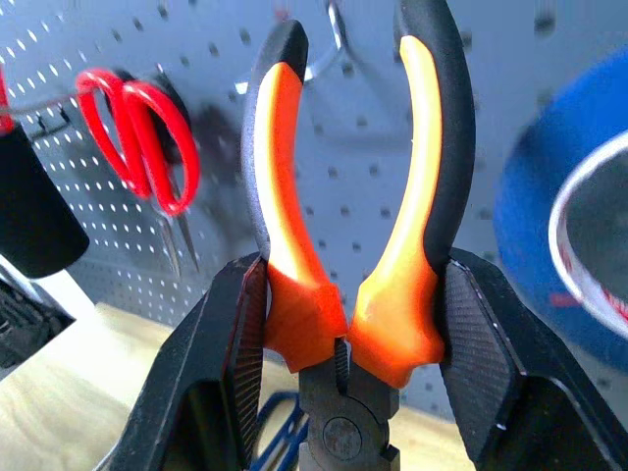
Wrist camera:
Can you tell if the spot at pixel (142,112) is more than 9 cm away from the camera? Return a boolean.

true

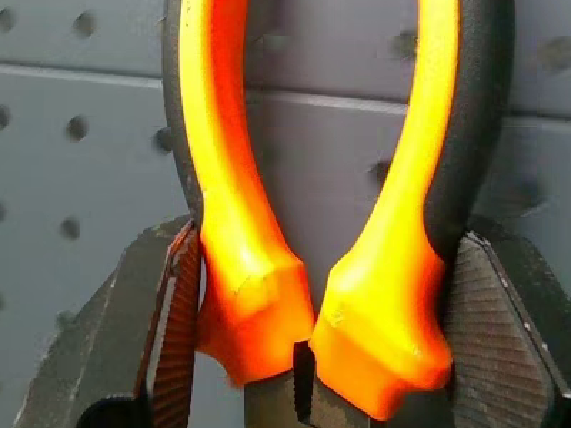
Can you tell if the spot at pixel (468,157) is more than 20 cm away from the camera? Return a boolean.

false

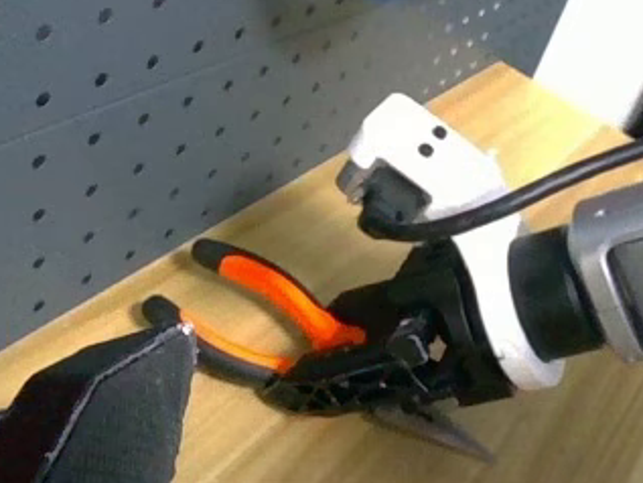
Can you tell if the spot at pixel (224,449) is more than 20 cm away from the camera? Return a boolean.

true

